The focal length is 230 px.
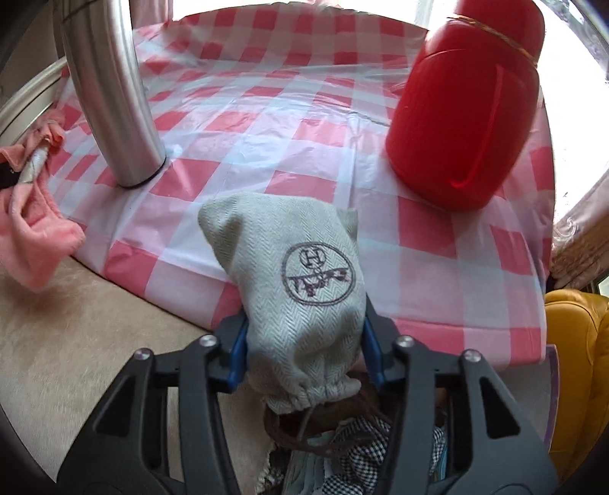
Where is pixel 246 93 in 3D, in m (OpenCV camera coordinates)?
(-0.096, -0.227, 0.311)

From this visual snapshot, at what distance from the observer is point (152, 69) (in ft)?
1.108

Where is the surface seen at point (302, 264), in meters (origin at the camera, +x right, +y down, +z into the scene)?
(-0.002, 0.011, 0.098)

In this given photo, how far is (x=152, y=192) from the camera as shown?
0.181m

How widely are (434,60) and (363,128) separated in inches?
5.65

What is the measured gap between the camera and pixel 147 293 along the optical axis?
0.426 ft

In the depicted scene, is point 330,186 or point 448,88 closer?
point 448,88

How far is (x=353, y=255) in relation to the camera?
0.113 meters

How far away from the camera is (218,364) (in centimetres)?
7.0

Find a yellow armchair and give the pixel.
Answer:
(579,362)

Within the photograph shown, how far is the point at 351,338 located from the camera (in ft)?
0.300

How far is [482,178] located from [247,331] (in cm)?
15.9

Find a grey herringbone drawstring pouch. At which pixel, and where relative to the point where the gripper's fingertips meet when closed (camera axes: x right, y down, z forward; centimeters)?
[297, 267], offset (-0.5, -2.4, -3.2)

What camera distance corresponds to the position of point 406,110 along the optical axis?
0.559ft

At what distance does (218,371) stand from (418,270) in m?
0.144

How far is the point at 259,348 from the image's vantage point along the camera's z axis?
7.9 centimetres

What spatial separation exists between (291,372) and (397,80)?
49.4 centimetres

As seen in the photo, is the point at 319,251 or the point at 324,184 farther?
the point at 324,184

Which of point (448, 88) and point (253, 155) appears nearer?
point (448, 88)
